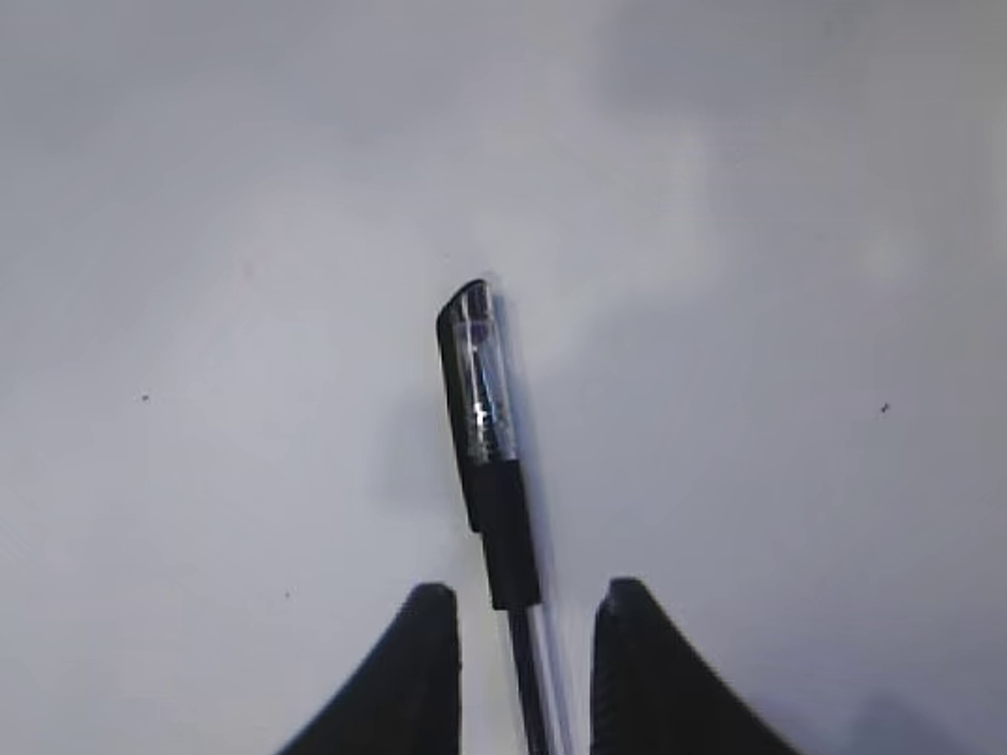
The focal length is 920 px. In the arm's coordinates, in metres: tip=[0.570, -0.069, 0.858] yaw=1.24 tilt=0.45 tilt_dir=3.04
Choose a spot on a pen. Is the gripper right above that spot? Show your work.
Pen: at (496, 508)
Going straight down, the gripper lands at: (549, 539)
Offset right in the image ≈ -0.011 m
Offset up in the image ≈ 0.007 m
Image right, in the arm's axes = (cos(yaw), sin(yaw)) = (cos(1.24), sin(1.24)) = (0.325, 0.946)
Image up, in the arm's axes = (-sin(yaw), cos(yaw)) = (-0.946, 0.325)
Move = offset right * image right + offset up * image up = -0.011 * (0.325, 0.946) + 0.007 * (-0.946, 0.325) = (-0.010, -0.008) m
Goal = tip + move = (0.570, -0.069) + (-0.010, -0.008) = (0.560, -0.077) m
Length of the move = sqrt((-0.010)^2 + (-0.008)^2) = 0.013 m
Lined up (within 0.02 m)? 0.013 < 0.02, so yes
